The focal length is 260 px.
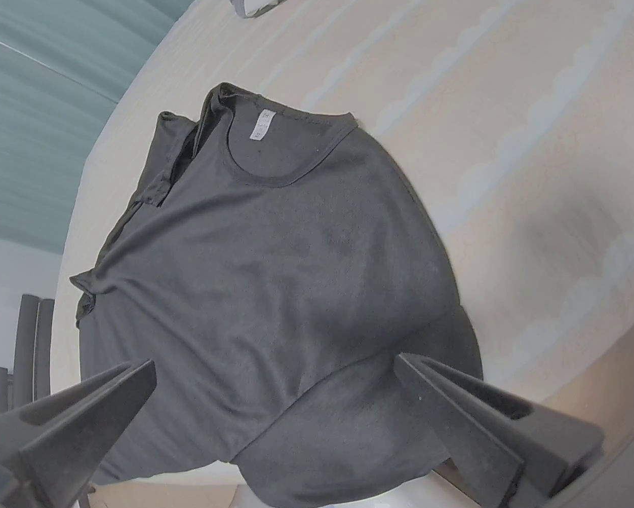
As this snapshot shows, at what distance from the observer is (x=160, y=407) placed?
21.3 cm

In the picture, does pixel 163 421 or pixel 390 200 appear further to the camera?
pixel 163 421

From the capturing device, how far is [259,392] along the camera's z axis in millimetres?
163

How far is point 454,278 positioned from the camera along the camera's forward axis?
12.8 cm

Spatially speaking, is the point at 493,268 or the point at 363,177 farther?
the point at 363,177

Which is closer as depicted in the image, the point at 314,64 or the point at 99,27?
the point at 314,64

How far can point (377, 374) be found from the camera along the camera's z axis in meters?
0.129

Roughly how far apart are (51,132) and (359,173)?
6.497 feet

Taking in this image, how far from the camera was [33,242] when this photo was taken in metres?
1.497

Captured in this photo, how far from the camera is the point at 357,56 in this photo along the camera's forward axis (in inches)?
7.43

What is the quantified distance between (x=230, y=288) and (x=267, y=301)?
0.042m

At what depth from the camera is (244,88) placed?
265 millimetres

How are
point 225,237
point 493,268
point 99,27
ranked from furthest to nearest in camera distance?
point 99,27
point 225,237
point 493,268

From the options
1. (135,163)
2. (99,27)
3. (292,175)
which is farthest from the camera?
(99,27)

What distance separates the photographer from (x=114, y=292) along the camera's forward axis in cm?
33.2

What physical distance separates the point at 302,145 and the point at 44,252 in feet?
9.527

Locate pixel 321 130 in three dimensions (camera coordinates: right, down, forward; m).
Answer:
(0.005, -0.093, 0.188)

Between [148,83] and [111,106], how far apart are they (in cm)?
93.3

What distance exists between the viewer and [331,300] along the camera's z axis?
6.12 inches

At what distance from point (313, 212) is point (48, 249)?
112.50 inches

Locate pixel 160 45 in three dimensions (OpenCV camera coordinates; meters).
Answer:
(-0.613, -0.859, 0.756)

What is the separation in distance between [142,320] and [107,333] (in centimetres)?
13.1

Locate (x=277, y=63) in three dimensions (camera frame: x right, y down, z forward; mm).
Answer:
(-37, -210, 244)
